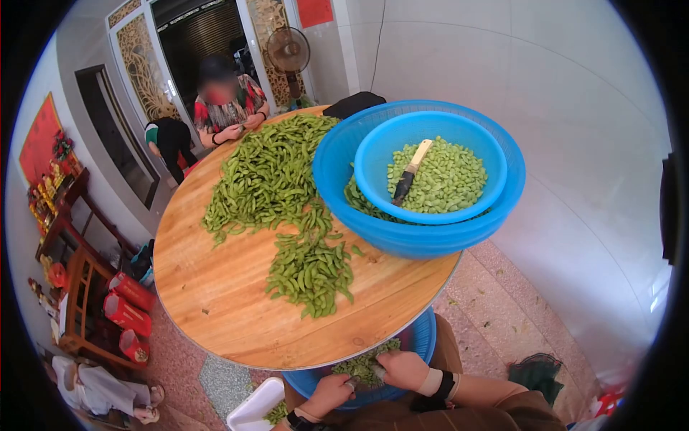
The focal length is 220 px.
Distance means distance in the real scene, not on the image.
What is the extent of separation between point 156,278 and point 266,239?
1.435ft

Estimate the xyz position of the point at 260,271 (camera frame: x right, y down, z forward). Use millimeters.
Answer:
(-192, 146, 483)

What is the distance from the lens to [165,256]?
0.560 m

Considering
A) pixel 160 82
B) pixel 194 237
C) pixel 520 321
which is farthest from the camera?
pixel 160 82

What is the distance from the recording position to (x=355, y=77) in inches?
68.59

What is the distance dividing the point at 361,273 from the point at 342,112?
77.5 cm

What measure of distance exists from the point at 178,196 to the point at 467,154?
1.055 m

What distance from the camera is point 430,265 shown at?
42.9 centimetres

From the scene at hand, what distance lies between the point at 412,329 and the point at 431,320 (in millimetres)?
114

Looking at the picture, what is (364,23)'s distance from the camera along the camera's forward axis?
1449 millimetres

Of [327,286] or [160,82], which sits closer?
[327,286]

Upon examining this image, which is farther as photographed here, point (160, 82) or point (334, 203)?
point (160, 82)

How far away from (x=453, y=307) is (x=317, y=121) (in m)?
1.126

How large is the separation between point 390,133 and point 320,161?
0.181m

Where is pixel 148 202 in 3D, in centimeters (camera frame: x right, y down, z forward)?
(-225.6, -7.6, 184.0)

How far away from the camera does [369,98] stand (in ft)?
3.135

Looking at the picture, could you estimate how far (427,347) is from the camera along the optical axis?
1.403 feet

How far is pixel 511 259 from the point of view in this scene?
1118mm

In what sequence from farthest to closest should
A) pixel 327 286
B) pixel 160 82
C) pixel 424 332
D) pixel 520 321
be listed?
pixel 160 82, pixel 520 321, pixel 424 332, pixel 327 286

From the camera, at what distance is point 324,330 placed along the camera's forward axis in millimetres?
377

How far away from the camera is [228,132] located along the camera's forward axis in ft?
3.275

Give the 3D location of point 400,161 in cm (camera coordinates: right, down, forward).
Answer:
(13.3, -11.0, 48.3)
